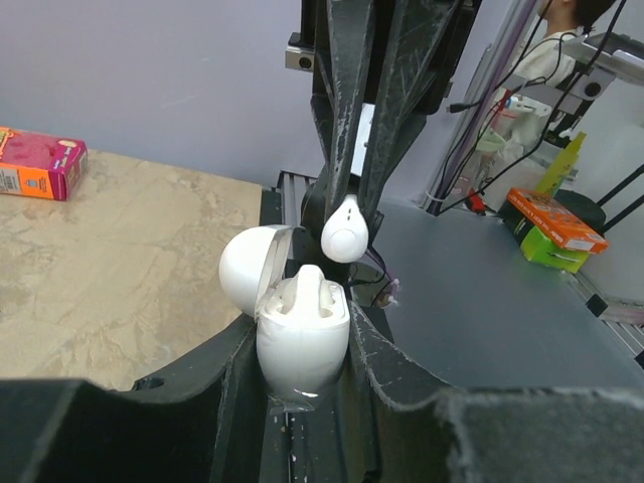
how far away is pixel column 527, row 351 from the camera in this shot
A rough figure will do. Pixel column 527, row 351 is at a depth of 20 in.
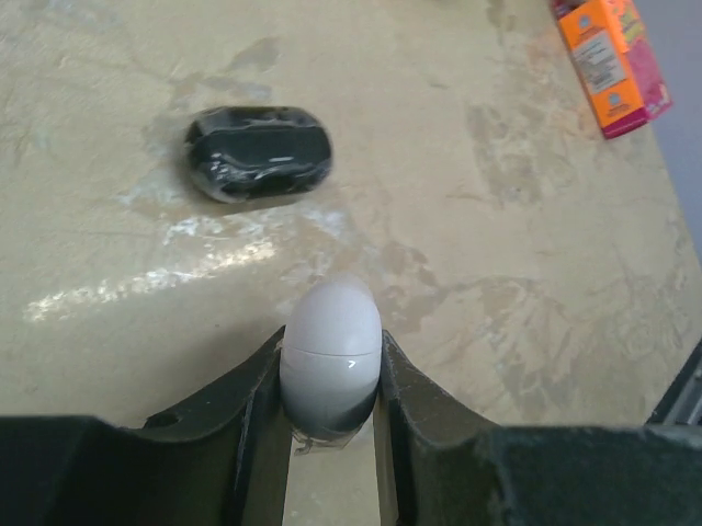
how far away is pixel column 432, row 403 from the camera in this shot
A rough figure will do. Pixel column 432, row 403 is at a depth of 3 in.
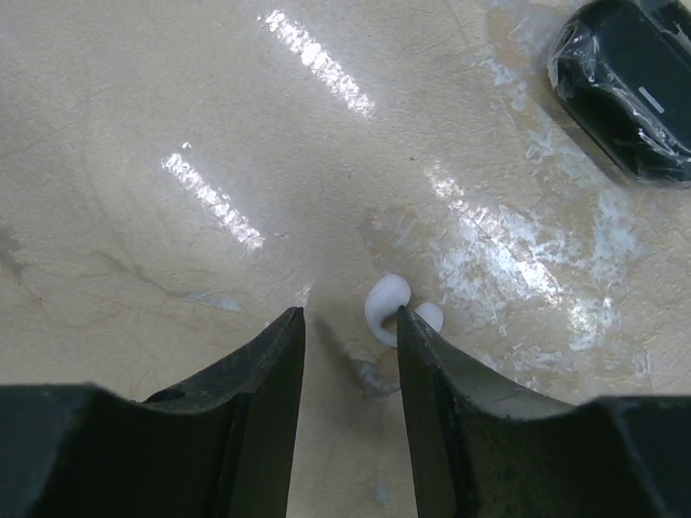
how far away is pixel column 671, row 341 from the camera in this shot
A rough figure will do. Pixel column 671, row 341 is at a depth of 6 in.
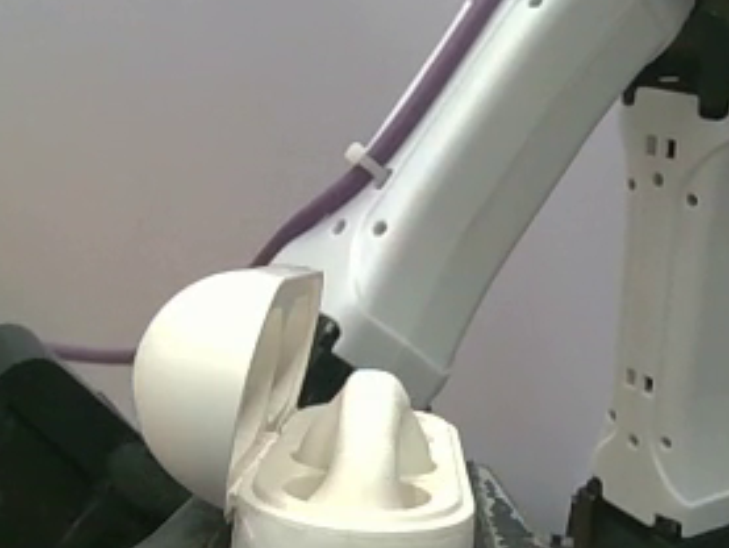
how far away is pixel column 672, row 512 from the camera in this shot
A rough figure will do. Pixel column 672, row 512 is at a depth of 17 in.
